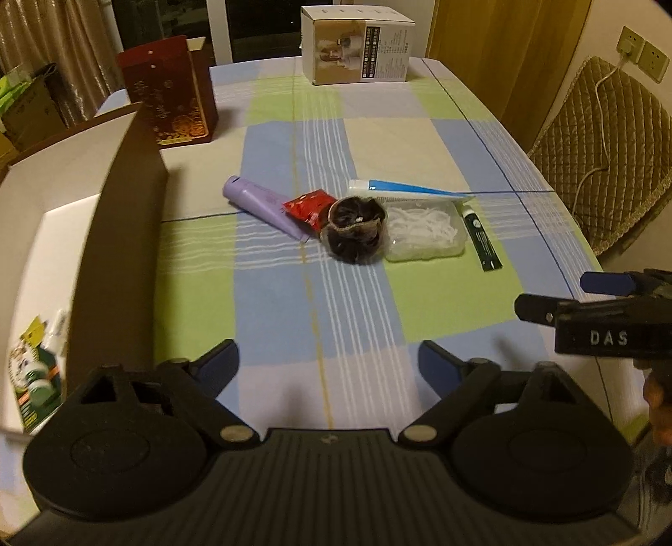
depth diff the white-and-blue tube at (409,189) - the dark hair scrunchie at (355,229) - 6.2 centimeters.
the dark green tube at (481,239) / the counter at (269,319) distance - 23.6 centimeters.
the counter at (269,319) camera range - 27.0 centimeters.
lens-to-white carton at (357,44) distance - 43.7 centimeters.
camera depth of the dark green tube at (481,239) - 31.6 centimeters.
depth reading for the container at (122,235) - 22.1 centimeters.
